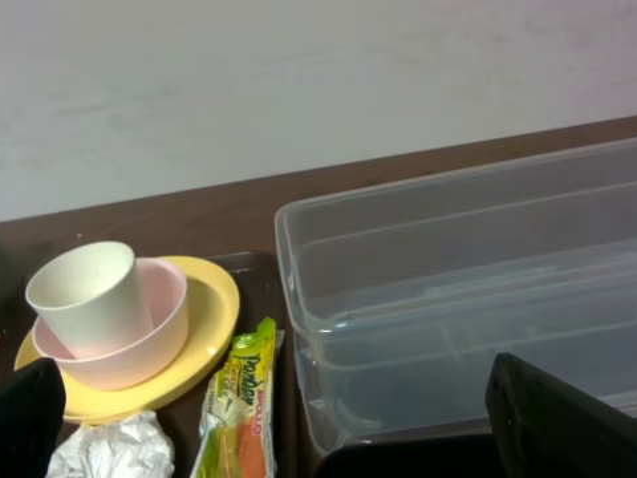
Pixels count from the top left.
**gripper aperture needed for the white cup? Round it.**
0.07 m.

**What depth would a depth sensor at the camera report for the bowl? Round it.**
0.29 m.

